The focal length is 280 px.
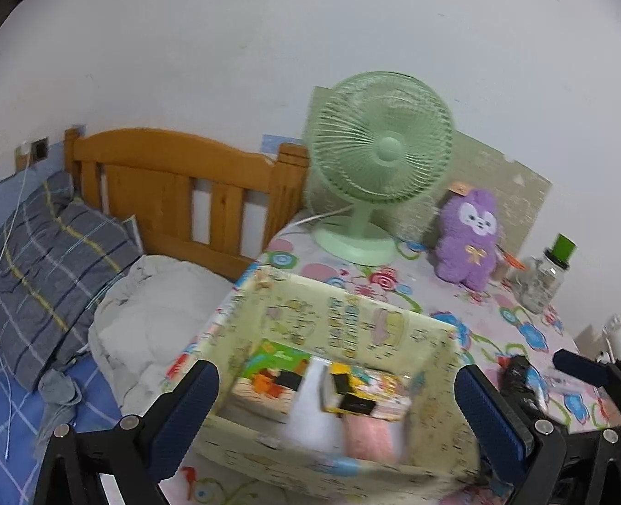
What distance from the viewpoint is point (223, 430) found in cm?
12.3

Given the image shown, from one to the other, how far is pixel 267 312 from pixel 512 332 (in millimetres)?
440

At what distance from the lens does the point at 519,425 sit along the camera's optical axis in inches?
2.07

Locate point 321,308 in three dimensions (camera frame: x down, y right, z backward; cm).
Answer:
(5.0, 1.0, -25.3)

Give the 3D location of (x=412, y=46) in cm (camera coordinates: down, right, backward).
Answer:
(-44.4, 19.9, -45.1)

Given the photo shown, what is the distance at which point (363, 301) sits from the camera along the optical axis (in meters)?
0.243

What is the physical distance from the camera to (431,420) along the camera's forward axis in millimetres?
191

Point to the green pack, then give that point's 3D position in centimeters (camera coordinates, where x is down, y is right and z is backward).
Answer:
(271,374), at (10.5, -3.6, -22.9)

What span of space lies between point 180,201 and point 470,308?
0.745m

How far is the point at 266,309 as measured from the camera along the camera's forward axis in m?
0.270

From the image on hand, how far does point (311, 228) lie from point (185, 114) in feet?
1.521

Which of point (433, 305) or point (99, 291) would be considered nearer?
point (433, 305)

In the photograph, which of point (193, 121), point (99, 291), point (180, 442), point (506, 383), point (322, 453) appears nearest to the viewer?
point (180, 442)

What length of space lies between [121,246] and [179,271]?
1.088 ft

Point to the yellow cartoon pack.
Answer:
(367, 390)

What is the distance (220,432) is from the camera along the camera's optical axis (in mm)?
125

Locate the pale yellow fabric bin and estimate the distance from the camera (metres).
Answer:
(356, 328), 0.253 metres

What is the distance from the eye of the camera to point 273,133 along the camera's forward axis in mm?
610

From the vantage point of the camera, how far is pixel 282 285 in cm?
25.6
